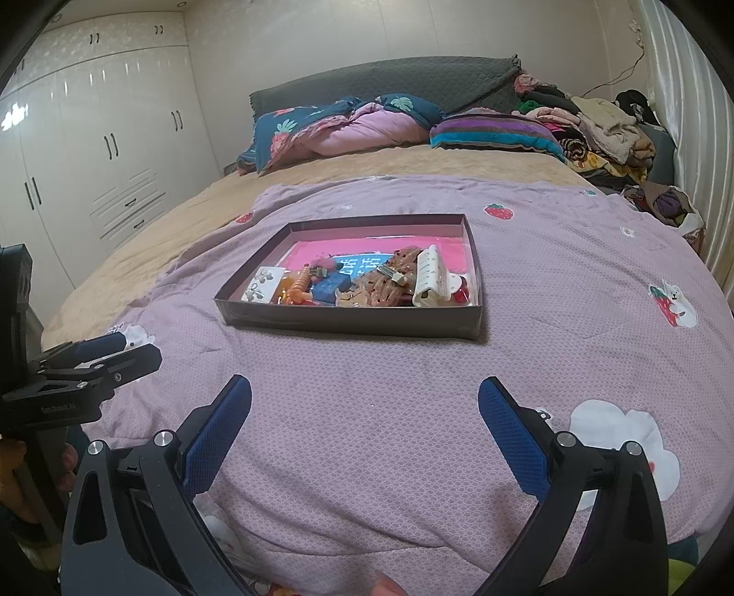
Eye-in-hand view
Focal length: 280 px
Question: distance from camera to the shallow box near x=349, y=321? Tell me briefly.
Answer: The range from the camera to the shallow box near x=349, y=321 is 10.8 inches.

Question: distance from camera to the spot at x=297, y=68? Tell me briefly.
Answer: The range from the camera to the spot at x=297, y=68 is 68.3 inches.

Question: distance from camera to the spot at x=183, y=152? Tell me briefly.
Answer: The range from the camera to the spot at x=183, y=152 is 79.3 inches.

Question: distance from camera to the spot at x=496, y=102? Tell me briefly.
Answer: The range from the camera to the spot at x=496, y=102 is 57.7 inches.

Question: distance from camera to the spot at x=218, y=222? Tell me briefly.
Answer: The range from the camera to the spot at x=218, y=222 is 30.4 inches.

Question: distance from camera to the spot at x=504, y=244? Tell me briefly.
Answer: The range from the camera to the spot at x=504, y=244 is 14.8 inches.

